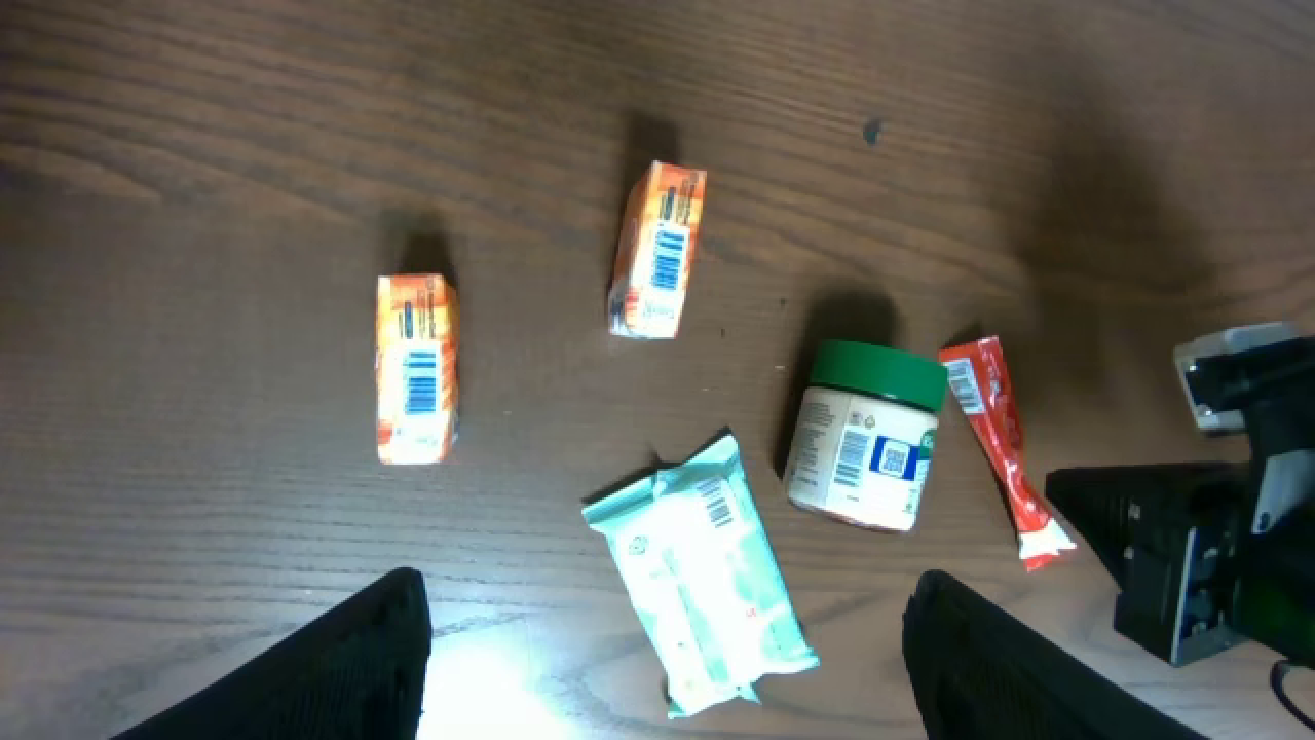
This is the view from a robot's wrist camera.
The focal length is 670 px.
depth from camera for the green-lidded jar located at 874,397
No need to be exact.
0.31 m
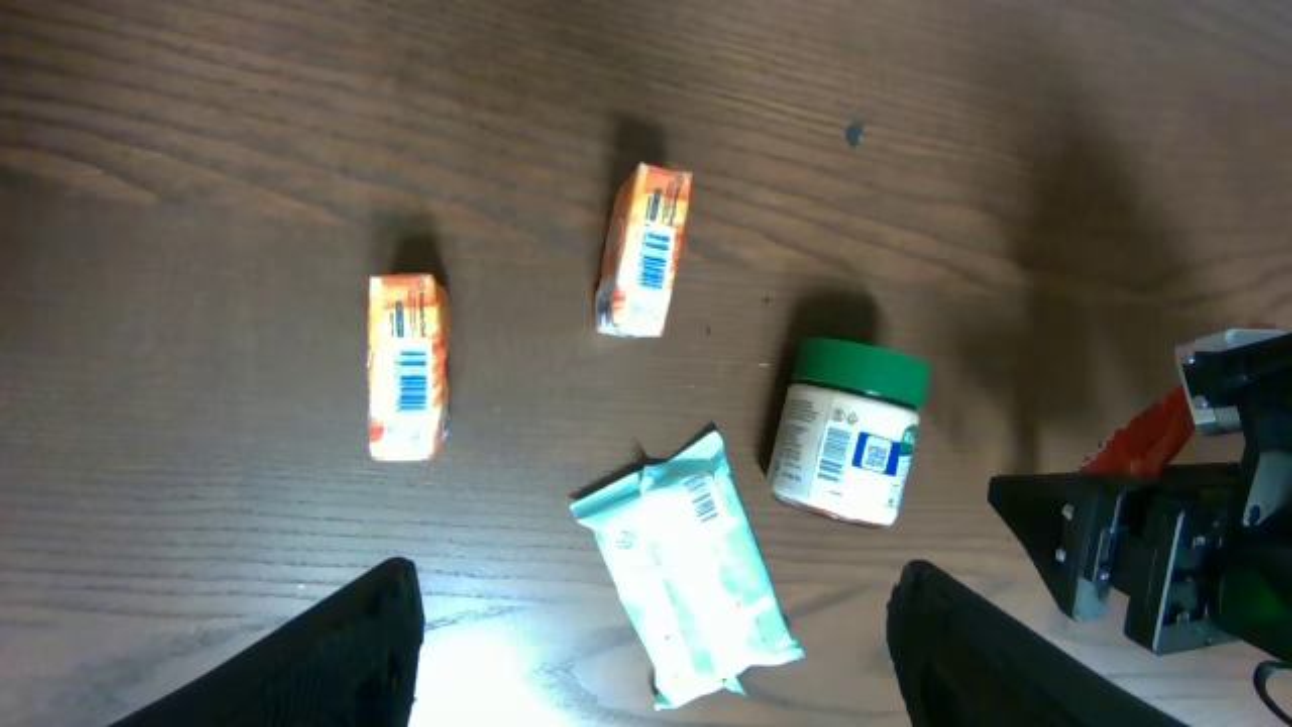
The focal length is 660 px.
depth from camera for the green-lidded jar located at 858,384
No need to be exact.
0.31 m
